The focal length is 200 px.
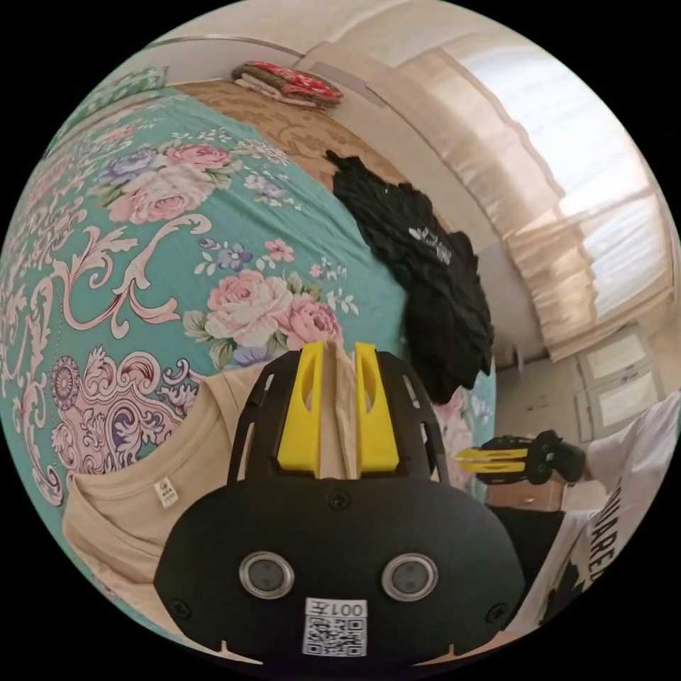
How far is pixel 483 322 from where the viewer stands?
1.745 ft

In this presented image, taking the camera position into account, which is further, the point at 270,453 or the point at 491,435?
the point at 491,435

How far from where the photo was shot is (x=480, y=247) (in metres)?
1.22

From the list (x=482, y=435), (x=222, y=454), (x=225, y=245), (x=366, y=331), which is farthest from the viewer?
(x=482, y=435)

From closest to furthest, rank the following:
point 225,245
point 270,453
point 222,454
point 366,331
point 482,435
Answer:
1. point 270,453
2. point 222,454
3. point 225,245
4. point 366,331
5. point 482,435

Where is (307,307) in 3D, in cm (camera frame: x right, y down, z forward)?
(-5.1, -5.6, 28.3)

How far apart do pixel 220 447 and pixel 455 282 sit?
63.1 cm

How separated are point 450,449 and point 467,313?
35.3 cm

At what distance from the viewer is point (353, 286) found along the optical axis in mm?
354

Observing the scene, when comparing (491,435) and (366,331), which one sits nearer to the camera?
(366,331)

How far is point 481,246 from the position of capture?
3.973ft

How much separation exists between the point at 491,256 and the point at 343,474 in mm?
1854

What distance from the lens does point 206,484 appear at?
0.14m

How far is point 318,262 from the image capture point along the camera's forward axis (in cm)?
32.4

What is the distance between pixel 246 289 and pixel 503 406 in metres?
2.83

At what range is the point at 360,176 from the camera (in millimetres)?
541

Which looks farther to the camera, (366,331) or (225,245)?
(366,331)

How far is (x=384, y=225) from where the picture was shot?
470 millimetres

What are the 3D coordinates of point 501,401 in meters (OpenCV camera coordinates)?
(2.004, 0.700, 1.998)

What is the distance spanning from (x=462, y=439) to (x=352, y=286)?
438 mm

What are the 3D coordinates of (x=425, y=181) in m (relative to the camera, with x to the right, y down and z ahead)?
(0.557, -1.117, 1.013)

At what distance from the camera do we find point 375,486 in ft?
0.16

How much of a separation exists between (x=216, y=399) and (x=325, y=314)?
187 millimetres
